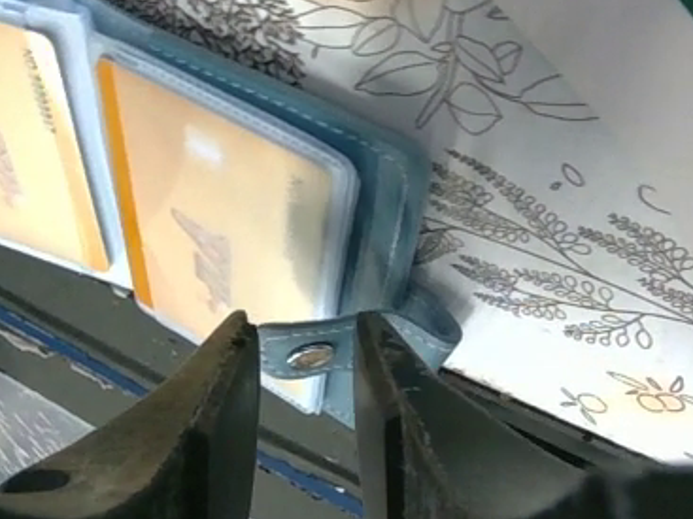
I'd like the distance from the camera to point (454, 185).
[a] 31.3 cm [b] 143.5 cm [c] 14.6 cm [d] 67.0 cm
c
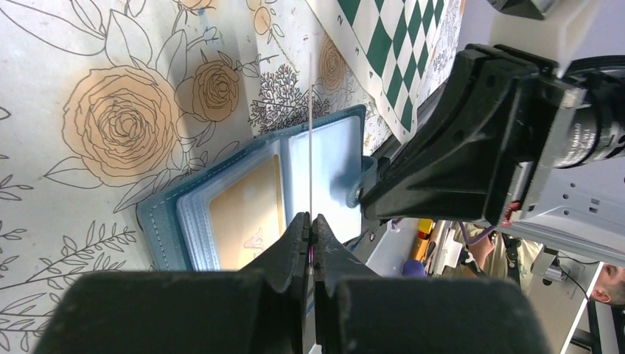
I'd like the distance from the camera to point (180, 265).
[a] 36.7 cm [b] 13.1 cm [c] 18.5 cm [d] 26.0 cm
b
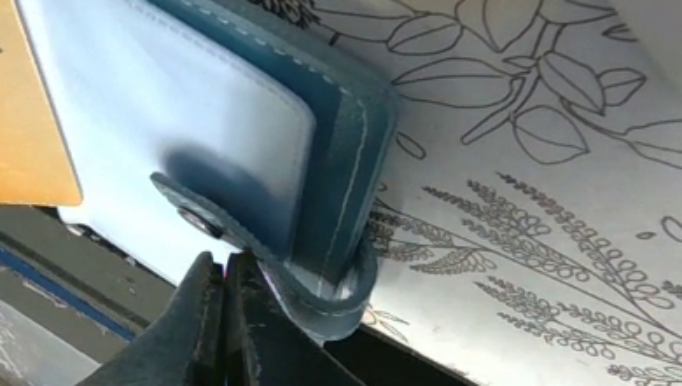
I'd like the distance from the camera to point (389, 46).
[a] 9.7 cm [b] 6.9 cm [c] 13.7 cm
a
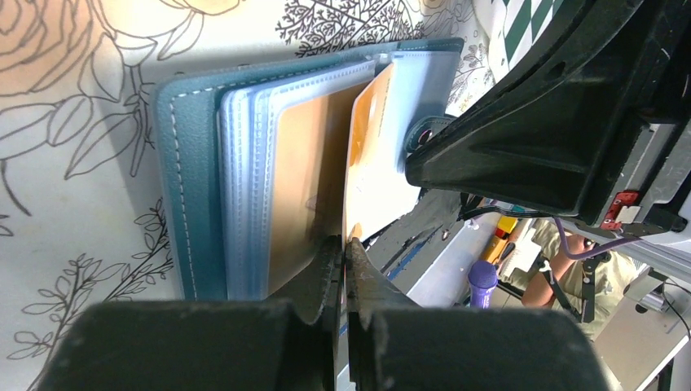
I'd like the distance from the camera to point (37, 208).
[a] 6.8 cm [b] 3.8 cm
a
